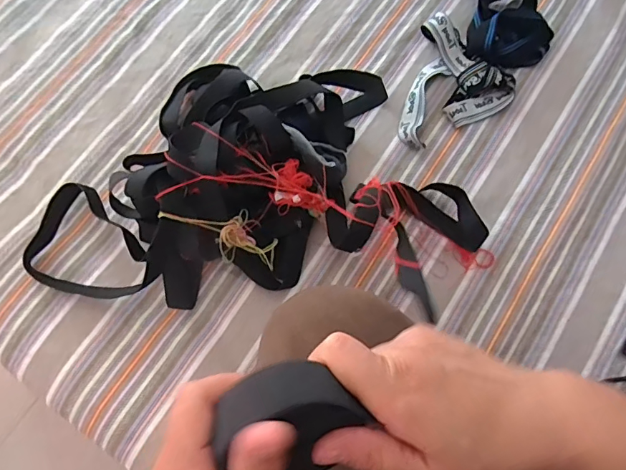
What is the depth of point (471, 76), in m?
0.598
